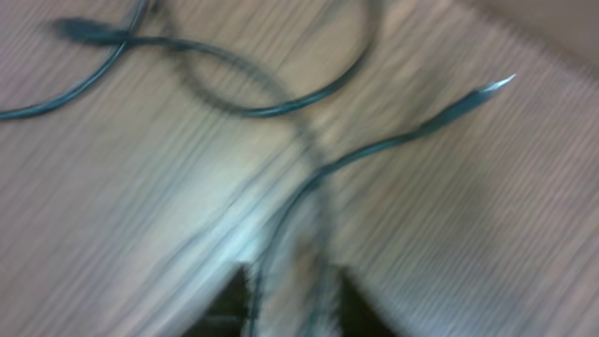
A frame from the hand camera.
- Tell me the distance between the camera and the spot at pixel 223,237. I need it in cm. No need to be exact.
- 16 cm.
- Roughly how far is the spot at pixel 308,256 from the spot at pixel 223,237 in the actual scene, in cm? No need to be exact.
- 4 cm.
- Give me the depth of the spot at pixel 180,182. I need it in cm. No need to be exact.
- 16 cm.
